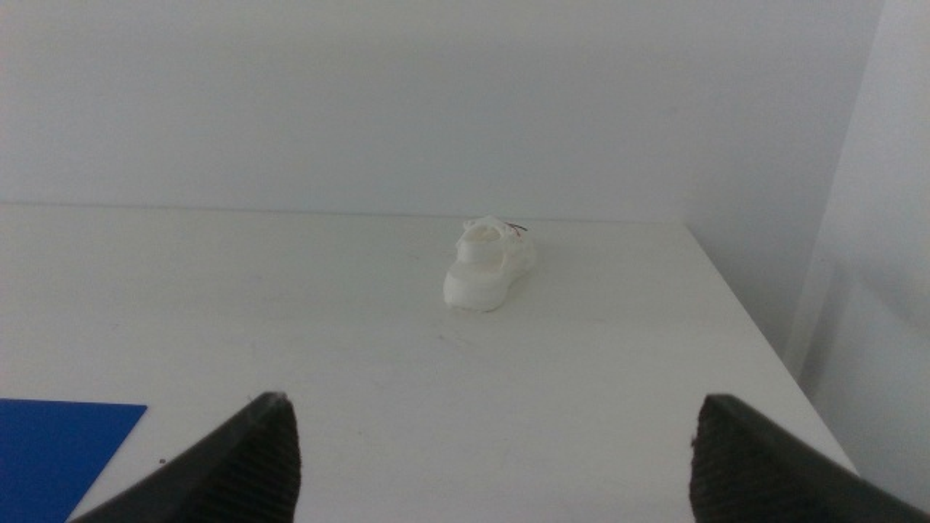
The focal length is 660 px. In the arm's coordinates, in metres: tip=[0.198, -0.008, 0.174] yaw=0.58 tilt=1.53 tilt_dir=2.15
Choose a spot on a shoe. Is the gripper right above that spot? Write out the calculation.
Shoe: pixel (487, 268)
Going straight down, the gripper lands: below the picture
Gap right in the picture ≈ 0.012 m
Gap up in the picture ≈ 0.353 m
Picture right, in the arm's axes = (cos(yaw), sin(yaw)) = (cos(0.58), sin(0.58)) = (0.836, 0.548)
Picture up, in the arm's axes = (-sin(yaw), cos(yaw)) = (-0.548, 0.836)
Move = gap right × picture right + gap up × picture up = 0.012 × (0.836, 0.548) + 0.353 × (-0.548, 0.836) = (-0.183, 0.302) m
Target = tip + move = (0.198, -0.008) + (-0.183, 0.302) = (0.015, 0.294) m
Distance to move = √((-0.183)² + 0.302²) = 0.353 m
Lined up (within 0.02 m)? 0.353 ≥ 0.02, so no
